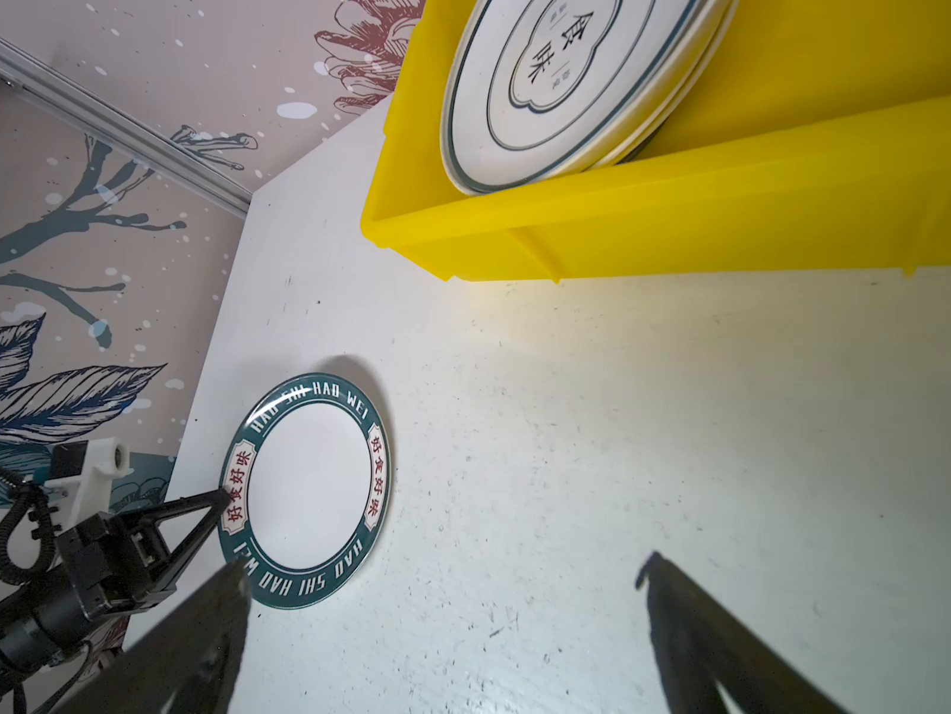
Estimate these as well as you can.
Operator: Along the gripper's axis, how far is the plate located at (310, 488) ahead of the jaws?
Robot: 0.225 metres
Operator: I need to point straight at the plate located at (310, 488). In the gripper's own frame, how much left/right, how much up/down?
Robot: 0.128 metres to the left; 0.194 metres down
